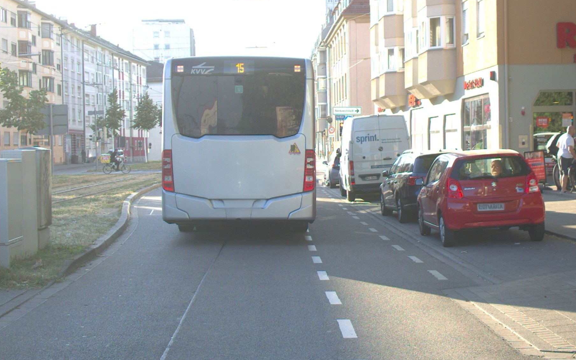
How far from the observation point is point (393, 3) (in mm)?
53651

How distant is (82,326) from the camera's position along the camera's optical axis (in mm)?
9527

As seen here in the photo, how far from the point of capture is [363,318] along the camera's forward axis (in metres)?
10.1

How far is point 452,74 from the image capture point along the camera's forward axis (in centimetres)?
4088

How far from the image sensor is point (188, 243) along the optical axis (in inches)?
712

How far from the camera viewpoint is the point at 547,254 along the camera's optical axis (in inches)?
596

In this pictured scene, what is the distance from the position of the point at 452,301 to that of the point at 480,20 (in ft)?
92.1

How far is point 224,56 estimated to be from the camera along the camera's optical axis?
17355 millimetres

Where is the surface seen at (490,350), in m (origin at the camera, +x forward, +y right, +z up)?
(8.41, 1.56, -1.31)

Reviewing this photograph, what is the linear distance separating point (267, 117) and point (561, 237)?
5.10 metres

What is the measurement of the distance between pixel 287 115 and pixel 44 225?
458 centimetres

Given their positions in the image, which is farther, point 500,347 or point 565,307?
point 565,307

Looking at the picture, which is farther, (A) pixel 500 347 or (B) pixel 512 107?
(B) pixel 512 107

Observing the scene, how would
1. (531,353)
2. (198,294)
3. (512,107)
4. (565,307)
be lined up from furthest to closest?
(512,107) → (198,294) → (565,307) → (531,353)

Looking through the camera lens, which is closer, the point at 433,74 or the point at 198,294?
the point at 198,294

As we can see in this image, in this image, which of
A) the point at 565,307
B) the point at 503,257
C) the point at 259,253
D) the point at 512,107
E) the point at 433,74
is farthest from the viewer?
the point at 433,74

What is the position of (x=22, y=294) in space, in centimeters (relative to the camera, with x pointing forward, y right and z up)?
(1138, -278, -119)

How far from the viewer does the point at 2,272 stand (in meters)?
12.0

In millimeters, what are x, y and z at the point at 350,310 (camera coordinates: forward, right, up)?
(10472, 598, -1252)

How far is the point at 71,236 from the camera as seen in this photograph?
1745cm

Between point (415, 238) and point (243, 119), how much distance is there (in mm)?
3939

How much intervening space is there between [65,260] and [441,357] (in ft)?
23.0

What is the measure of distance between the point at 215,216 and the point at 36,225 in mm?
3911
